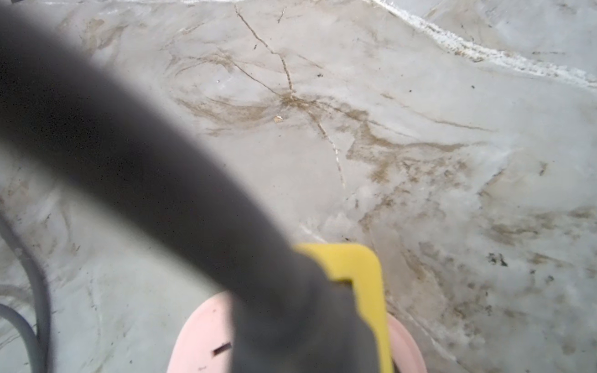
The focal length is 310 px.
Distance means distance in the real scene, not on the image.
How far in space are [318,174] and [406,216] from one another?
5.1cm

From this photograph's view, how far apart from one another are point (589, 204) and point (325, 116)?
5.26 inches

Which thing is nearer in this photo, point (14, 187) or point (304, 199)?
point (304, 199)

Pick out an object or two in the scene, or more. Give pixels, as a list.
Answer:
- yellow charger (359, 261)

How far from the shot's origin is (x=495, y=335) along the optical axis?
0.390 ft

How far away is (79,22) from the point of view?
30.1cm

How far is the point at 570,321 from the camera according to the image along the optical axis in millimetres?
113

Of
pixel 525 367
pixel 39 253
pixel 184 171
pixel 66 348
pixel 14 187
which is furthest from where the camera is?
pixel 14 187

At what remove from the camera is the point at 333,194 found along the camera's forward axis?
0.533ft

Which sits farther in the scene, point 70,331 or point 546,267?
point 70,331

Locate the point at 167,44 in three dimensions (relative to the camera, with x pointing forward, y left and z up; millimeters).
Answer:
(253, 104, 106)

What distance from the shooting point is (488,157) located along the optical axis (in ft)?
0.478

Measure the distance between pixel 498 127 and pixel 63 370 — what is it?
25.1 cm

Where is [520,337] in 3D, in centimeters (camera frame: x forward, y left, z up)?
(11.6, -8.8, -5.6)

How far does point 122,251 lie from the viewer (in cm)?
18.7

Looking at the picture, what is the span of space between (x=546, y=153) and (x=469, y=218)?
1.91 inches

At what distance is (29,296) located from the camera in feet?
0.633

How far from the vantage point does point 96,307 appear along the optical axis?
6.98 inches
